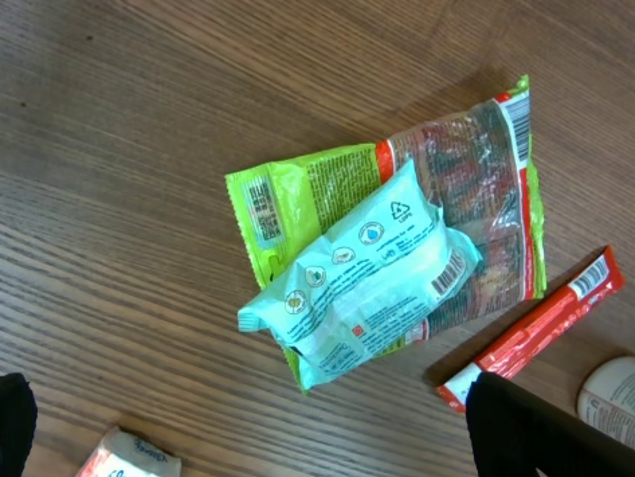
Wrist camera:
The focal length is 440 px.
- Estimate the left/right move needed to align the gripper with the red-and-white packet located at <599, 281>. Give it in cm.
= 23.6 to the right
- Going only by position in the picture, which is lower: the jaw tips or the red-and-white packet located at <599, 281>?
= the jaw tips
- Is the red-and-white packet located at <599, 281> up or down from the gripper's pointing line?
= down
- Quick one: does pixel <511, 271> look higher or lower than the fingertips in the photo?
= higher
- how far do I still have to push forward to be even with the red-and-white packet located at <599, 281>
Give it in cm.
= 18.3
